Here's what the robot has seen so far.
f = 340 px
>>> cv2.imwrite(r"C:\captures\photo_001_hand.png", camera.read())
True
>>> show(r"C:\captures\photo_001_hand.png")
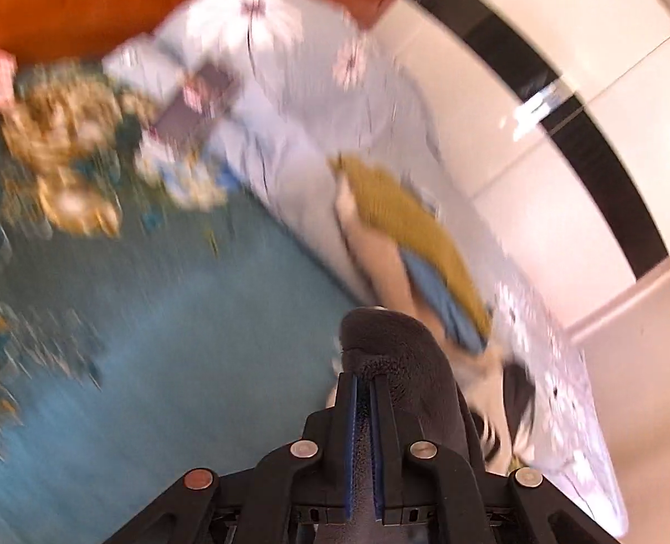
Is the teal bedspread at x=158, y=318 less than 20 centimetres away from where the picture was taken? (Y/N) N
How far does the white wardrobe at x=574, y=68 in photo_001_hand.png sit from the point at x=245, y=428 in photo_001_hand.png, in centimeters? Approx. 175 centimetres
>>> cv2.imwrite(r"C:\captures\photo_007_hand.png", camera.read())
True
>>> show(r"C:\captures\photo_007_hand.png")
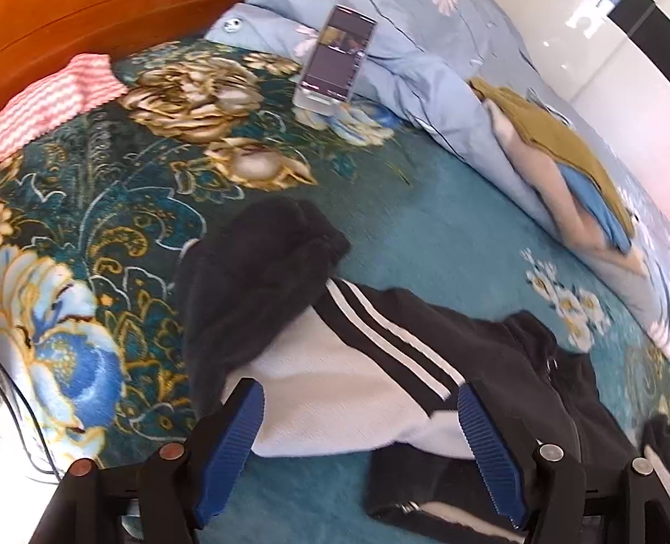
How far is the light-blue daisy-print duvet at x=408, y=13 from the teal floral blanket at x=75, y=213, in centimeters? Approx. 59 centimetres
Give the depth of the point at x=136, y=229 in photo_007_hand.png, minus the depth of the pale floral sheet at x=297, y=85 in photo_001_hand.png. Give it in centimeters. -30 centimetres
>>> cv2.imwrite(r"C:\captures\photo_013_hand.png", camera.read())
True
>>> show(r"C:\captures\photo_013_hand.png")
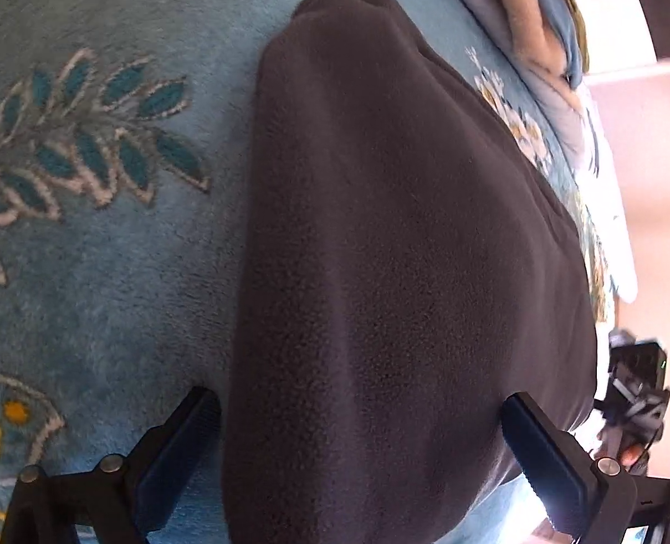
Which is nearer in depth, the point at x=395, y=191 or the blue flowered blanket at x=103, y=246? The blue flowered blanket at x=103, y=246
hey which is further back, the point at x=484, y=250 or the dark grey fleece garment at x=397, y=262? The point at x=484, y=250
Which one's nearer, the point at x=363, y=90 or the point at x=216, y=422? The point at x=216, y=422
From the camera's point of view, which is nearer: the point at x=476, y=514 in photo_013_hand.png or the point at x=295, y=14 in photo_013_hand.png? The point at x=295, y=14 in photo_013_hand.png
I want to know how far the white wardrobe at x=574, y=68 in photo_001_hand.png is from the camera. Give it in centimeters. Approx. 105 centimetres
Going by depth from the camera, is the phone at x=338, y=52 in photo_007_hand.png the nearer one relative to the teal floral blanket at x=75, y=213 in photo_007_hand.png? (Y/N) N
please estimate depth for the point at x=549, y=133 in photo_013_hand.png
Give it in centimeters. Approx. 41 centimetres
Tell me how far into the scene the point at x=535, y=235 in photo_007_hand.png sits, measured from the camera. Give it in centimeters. Approx. 49 centimetres
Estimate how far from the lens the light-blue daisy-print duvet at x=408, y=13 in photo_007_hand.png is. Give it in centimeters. Approx. 48 centimetres
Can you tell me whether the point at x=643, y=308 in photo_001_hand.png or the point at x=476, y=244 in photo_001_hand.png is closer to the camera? The point at x=476, y=244 in photo_001_hand.png
